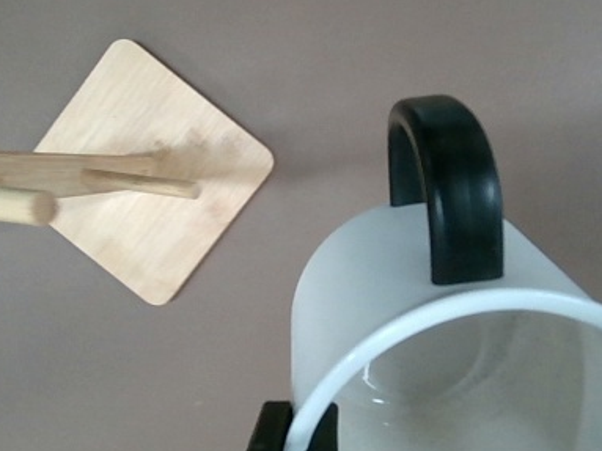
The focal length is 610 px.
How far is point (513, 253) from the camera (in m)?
0.150
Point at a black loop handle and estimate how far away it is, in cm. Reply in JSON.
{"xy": [444, 167], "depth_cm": 13.0}
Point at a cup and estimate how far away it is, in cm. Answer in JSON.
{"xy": [475, 374], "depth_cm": 22.3}
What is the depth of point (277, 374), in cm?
51.5
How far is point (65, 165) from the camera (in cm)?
33.5
